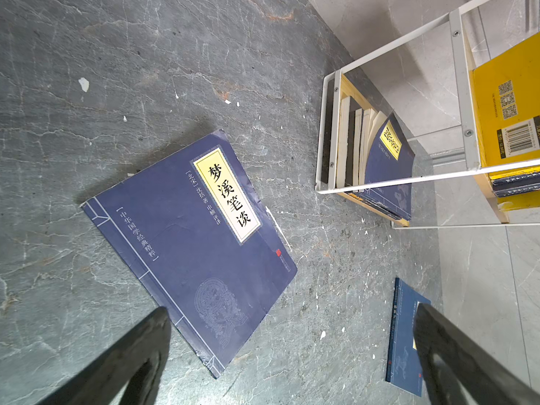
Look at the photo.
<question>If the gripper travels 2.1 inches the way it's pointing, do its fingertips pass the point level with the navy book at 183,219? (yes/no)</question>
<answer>No</answer>
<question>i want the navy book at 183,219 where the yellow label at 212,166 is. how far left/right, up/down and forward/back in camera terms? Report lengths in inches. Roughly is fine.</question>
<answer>1 inch right, 2 inches up, 1 inch forward</answer>
